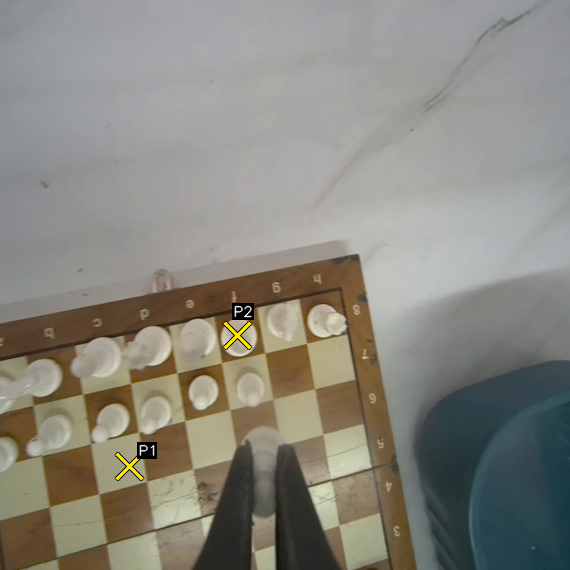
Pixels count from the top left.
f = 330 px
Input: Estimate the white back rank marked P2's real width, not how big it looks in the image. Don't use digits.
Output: Two centimetres.
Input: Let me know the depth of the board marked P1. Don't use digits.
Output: Eighteen centimetres.
